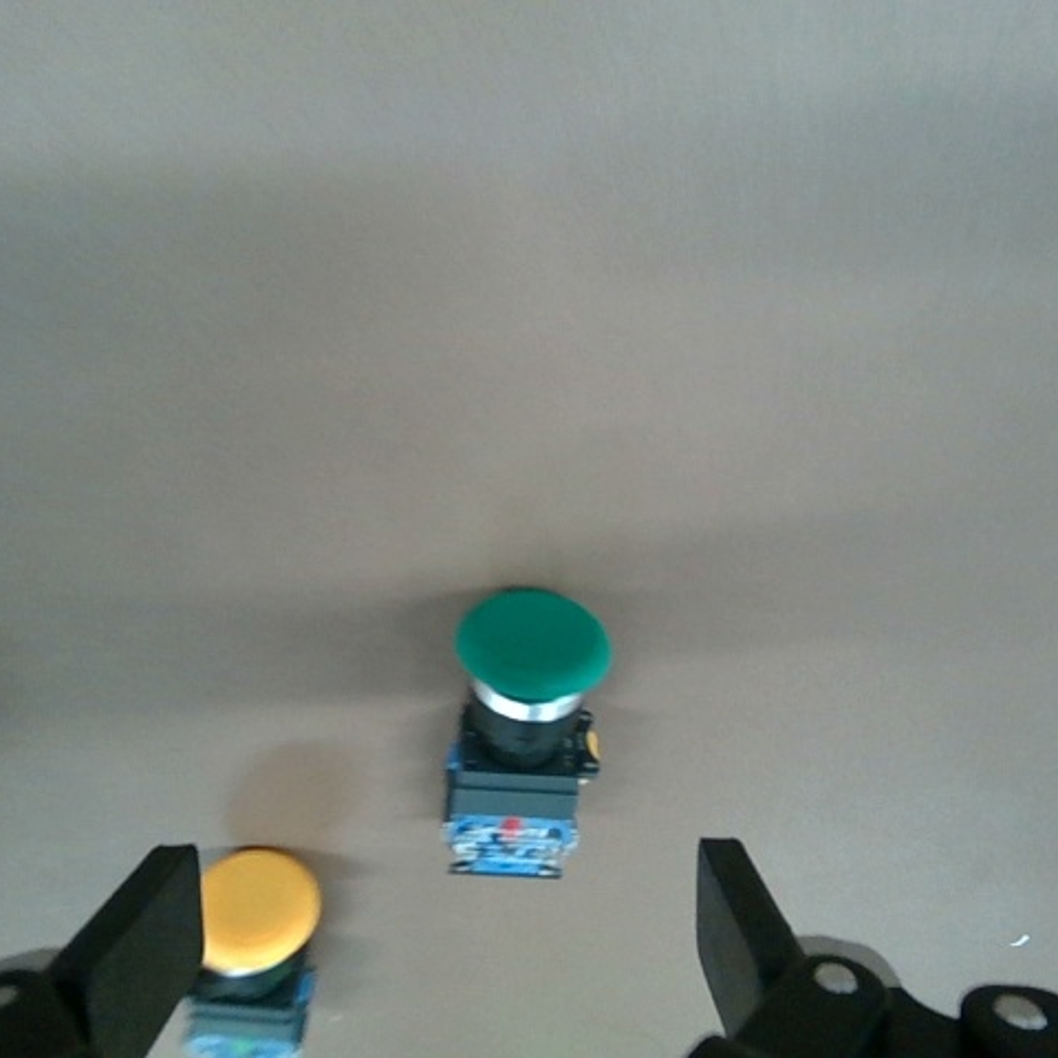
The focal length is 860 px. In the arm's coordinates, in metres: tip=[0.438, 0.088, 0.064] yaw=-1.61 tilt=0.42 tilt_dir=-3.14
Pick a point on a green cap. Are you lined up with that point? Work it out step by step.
Green cap: at (532, 644)
Going straight down, the gripper lands at: (461, 628)
Error right in the picture ~ 0.018 m
Error up in the picture ~ 0.011 m
Picture right, in the arm's axes = (cos(yaw), sin(yaw)) = (cos(-1.61), sin(-1.61)) = (-0.039, -0.999)
Picture up, in the arm's axes = (-sin(yaw), cos(yaw)) = (0.999, -0.039)
Move = error right * picture right + error up * picture up = 0.018 * (-0.039, -0.999) + 0.011 * (0.999, -0.039) = (0.010, -0.018) m
New position = tip + move = (0.438, 0.088) + (0.010, -0.018) = (0.448, 0.070) m
Distance to move = sqrt(0.010**2 + (-0.018)**2) = 0.021 m
Lined up (within 0.02 m)? 0.021 >= 0.02, so no
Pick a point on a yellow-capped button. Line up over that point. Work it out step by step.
Yellow-capped button: at (263, 902)
Going straight down, the gripper lands at: (461, 628)
Error right in the picture ~ -0.063 m
Error up in the picture ~ -0.083 m
Picture right, in the arm's axes = (cos(yaw), sin(yaw)) = (cos(-1.61), sin(-1.61)) = (-0.039, -0.999)
Picture up, in the arm's axes = (-sin(yaw), cos(yaw)) = (0.999, -0.039)
Move = error right * picture right + error up * picture up = -0.063 * (-0.039, -0.999) + (-0.083) * (0.999, -0.039) = (-0.080, 0.066) m
New position = tip + move = (0.438, 0.088) + (-0.080, 0.066) = (0.358, 0.154) m
Distance to move = sqrt((-0.080)**2 + 0.066**2) = 0.104 m
Lined up already (within 0.02 m)? 0.104 >= 0.02, so no
